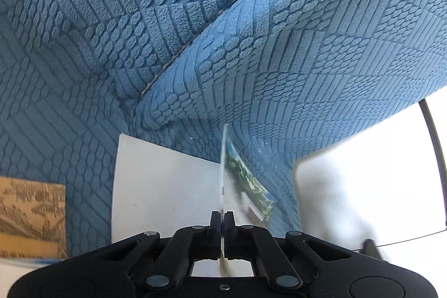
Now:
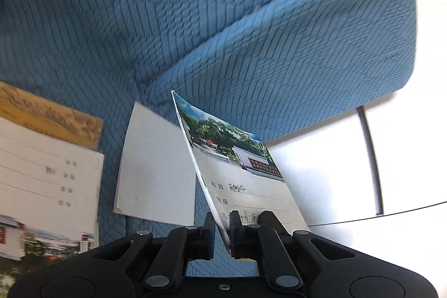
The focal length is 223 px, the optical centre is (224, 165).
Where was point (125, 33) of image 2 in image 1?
[77, 20]
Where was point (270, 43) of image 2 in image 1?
[349, 5]
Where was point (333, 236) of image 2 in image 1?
[399, 256]
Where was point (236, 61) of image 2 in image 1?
[291, 40]
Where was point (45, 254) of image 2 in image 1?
out of view
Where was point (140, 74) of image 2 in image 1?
[121, 84]
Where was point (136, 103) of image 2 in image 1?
[123, 135]
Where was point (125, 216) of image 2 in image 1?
out of view
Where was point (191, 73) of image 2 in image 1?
[209, 70]
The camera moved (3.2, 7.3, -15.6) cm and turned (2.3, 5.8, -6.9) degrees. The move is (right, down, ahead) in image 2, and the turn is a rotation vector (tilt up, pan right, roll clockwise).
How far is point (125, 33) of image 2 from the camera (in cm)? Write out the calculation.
Same point in image 1: (77, 20)
Lens distortion: too large to triangulate
Depth ≈ 27.5 cm
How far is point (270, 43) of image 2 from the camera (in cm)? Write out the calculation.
Same point in image 1: (349, 5)
Lens distortion: too large to triangulate
Depth ≈ 29.4 cm
